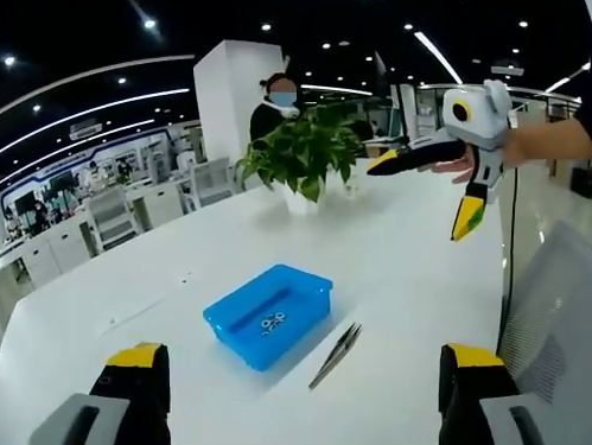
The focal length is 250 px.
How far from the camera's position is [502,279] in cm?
33.8

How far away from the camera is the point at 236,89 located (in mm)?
3043

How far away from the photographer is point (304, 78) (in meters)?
4.673

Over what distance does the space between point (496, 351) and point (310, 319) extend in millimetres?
274

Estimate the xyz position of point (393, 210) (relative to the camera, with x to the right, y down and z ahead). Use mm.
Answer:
(305, -40, 748)

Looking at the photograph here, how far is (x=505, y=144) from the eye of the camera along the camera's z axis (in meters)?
0.214

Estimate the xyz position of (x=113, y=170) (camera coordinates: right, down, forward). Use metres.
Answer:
(-4.145, -1.239, 4.499)

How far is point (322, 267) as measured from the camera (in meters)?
0.504

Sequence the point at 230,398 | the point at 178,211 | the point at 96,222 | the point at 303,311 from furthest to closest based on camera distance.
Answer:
the point at 178,211 → the point at 96,222 → the point at 303,311 → the point at 230,398

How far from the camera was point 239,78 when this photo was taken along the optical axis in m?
3.024

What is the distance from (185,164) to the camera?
334.8 cm

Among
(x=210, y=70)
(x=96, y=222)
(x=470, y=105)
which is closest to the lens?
(x=470, y=105)

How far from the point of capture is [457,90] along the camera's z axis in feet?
0.704

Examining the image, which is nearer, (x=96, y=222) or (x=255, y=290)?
(x=255, y=290)

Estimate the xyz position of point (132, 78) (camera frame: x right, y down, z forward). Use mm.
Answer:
(-2935, -2611, 3226)

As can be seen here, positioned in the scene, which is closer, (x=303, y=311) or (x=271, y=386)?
(x=271, y=386)

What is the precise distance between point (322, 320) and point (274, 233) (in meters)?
0.395

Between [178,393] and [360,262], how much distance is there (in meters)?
0.406

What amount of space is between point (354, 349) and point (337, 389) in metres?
0.067

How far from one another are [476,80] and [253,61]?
458.7 centimetres

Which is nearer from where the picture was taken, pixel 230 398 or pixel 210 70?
pixel 230 398

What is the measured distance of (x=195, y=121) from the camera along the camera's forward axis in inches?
213.05

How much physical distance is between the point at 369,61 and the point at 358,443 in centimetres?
557.6
